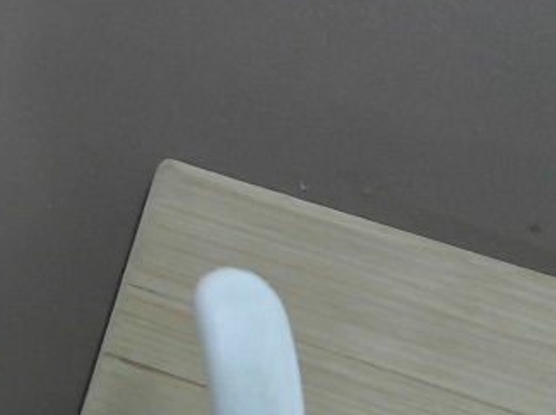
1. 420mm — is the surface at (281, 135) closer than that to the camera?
yes
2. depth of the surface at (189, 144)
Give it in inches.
It's about 10.3in away.
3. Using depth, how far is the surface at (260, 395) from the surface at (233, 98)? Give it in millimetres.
Just about 141mm.
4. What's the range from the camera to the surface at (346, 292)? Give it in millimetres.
Close to 249mm.
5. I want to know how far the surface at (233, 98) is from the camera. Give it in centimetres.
Looks like 26.2cm.
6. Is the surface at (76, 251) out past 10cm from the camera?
yes
